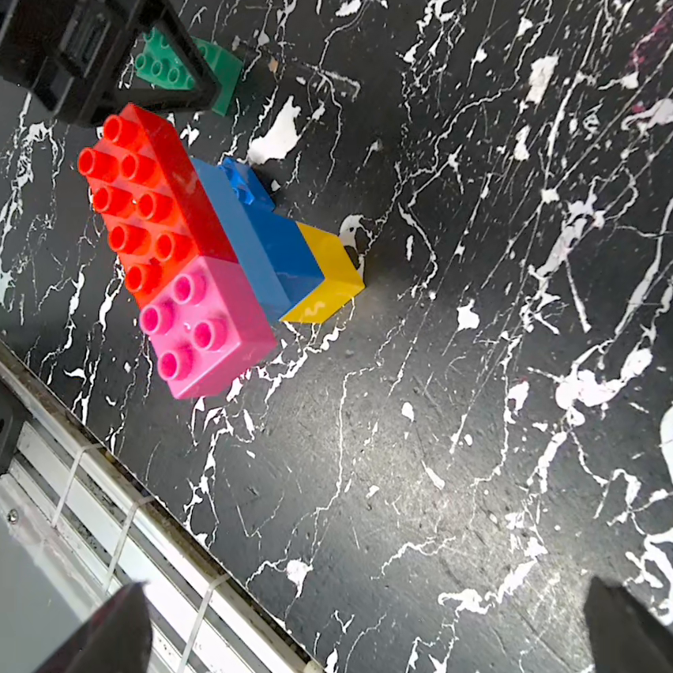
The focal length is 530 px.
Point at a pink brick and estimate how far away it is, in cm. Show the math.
Location: (208, 327)
Opposite edges: (154, 352), (256, 301)
Span in the image = √((256 − 154)² + (352 − 301)²) = 114 px
Real span ≈ 3.7 cm
Distance = focal length × real span / span in the image = 530 × 3.7 / 114 = 17.2 cm
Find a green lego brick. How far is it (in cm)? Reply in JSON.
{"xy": [160, 67], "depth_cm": 25.4}
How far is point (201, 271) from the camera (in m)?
0.171
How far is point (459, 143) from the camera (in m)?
0.254
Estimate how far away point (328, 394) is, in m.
0.280
